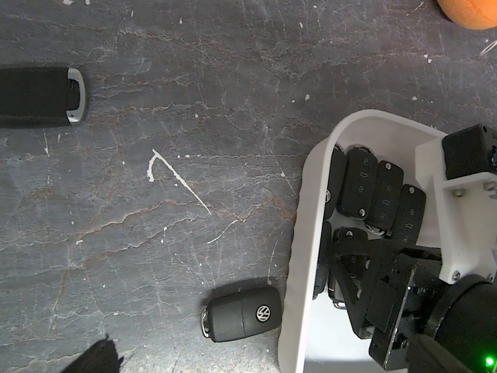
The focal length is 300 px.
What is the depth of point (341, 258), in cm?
25.6
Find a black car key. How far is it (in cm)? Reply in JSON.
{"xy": [240, 315], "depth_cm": 24.8}
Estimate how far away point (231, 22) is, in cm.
27.9
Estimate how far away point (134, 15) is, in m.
0.253
